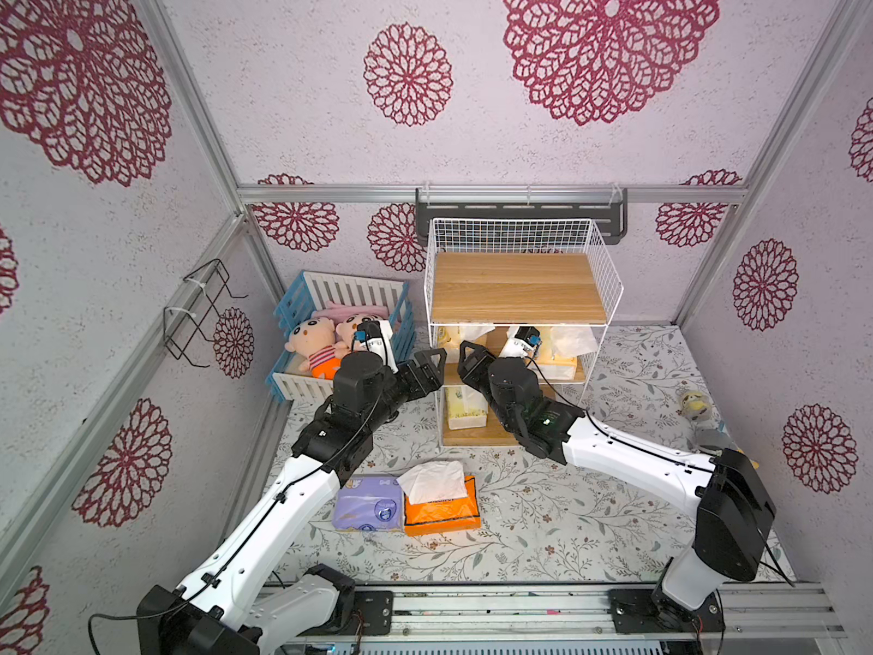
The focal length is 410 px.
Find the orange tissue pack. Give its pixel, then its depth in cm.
(441, 498), 82.0 cm
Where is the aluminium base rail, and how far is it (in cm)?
(309, 617), 58.8 cm
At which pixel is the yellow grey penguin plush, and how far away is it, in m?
(696, 405), 0.997 m
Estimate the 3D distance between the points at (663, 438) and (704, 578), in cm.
48.8
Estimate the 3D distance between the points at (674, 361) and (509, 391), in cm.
78.0
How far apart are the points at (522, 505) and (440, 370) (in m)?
0.403
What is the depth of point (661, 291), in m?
1.202
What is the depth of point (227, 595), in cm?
39.8
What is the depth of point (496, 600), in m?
0.780
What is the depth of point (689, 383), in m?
1.103
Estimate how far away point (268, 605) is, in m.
0.526
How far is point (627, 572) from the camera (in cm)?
80.7
